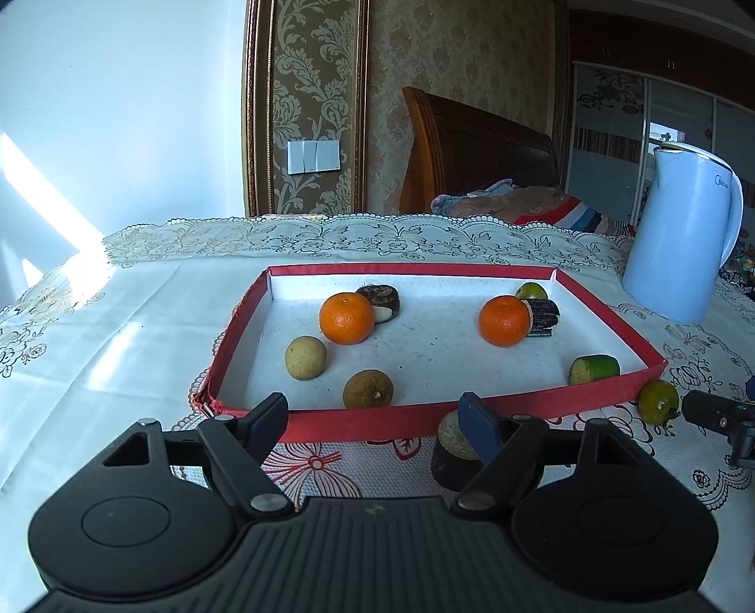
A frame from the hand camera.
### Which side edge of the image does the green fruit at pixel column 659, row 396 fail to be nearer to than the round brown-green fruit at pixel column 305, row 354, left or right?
Left.

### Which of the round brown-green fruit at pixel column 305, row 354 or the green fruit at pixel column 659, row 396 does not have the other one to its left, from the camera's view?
The round brown-green fruit.

